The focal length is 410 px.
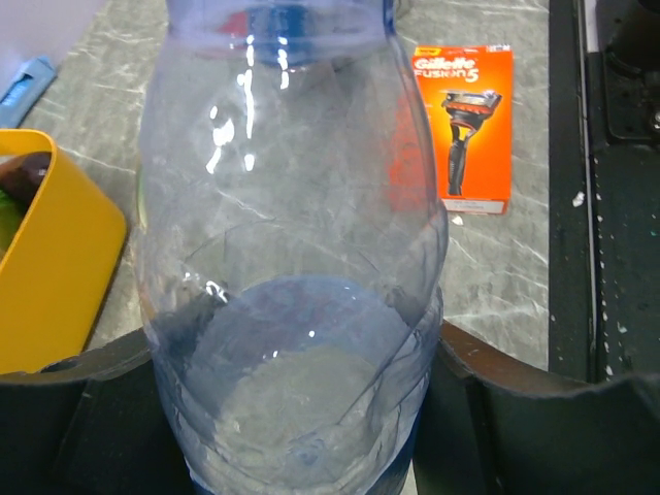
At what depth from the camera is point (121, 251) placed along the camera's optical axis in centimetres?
42.8

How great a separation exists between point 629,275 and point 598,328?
48mm

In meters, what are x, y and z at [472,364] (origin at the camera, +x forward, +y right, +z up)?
(0.080, 0.029, -0.023)

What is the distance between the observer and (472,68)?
0.399 meters

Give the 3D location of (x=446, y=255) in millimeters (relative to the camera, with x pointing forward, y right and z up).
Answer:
(341, 99, -4)

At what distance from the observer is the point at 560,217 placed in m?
0.336

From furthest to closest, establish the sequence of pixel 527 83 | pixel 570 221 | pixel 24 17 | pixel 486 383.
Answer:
pixel 24 17 → pixel 527 83 → pixel 570 221 → pixel 486 383

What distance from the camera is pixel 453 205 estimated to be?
34.7 centimetres

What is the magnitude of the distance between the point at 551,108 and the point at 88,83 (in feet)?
2.035

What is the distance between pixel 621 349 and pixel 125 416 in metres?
0.320

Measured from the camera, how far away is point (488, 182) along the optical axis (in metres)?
0.337

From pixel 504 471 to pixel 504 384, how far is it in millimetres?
13

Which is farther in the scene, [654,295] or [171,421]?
[654,295]

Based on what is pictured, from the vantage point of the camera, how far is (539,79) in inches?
15.79

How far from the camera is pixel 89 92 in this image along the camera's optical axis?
1.911 feet

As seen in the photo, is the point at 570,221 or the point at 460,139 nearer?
the point at 570,221

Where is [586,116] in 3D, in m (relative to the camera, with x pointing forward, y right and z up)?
(0.375, 0.242, 0.126)

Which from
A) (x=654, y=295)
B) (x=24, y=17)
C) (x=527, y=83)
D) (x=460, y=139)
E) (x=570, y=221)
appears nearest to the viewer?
(x=654, y=295)

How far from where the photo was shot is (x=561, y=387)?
0.215ft

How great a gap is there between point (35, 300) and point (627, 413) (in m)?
0.385

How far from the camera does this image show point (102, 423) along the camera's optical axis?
0.066 metres

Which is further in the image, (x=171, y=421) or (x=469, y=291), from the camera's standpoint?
(x=469, y=291)

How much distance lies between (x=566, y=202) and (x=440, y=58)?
0.639ft
